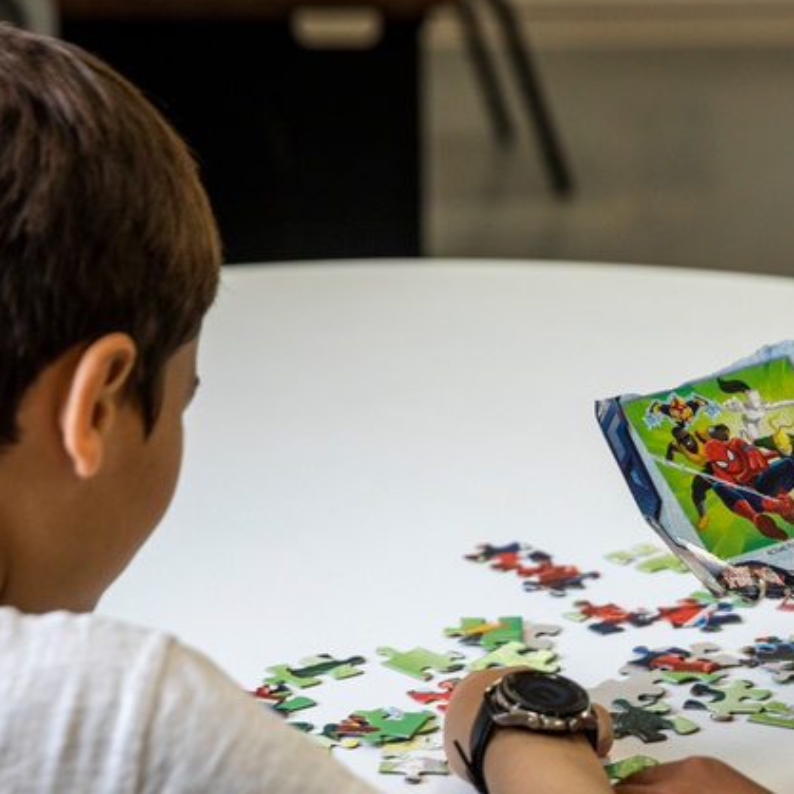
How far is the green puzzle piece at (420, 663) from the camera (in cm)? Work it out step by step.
Opposite edges: (381, 663), (464, 664)
True size ≈ 4.9 cm
Size in the image = √((464 - 381)² + (664 - 663)²) = 83 px
Focal length ≈ 2010 px
Depth = focal length · true size / size in the image = 2010 · 4.9 / 83 = 118.7 cm
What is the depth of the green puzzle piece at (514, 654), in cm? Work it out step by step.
Opposite edges: (475, 660), (558, 660)
True size ≈ 5.0 cm
Size in the image = 558 - 475 = 83 px
Depth = focal length · true size / size in the image = 2010 · 5.0 / 83 = 121.1 cm
